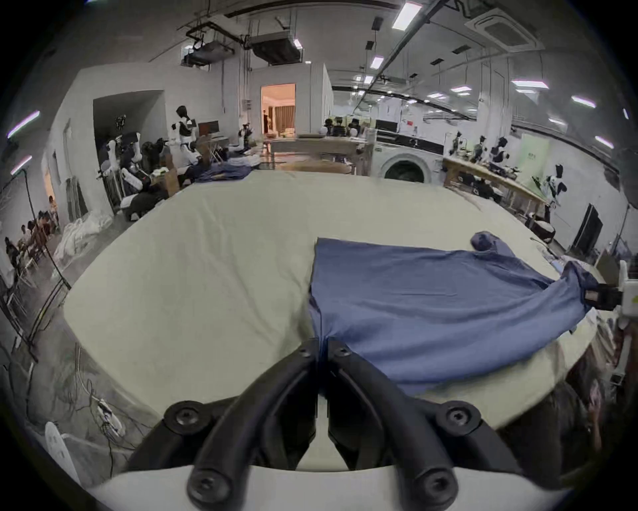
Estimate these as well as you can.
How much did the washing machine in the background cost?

The photo can't show what the washing machine cost.

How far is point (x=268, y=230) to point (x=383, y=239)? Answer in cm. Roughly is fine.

28 cm

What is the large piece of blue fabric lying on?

The blue fabric is lying on a table with a pale covering.

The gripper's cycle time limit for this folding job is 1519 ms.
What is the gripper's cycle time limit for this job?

The gripper's cycle time limit is 1519 ms.

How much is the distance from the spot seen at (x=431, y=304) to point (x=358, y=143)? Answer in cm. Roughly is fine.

143 cm

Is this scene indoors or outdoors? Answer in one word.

Indoors

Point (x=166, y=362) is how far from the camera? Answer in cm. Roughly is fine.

19 cm

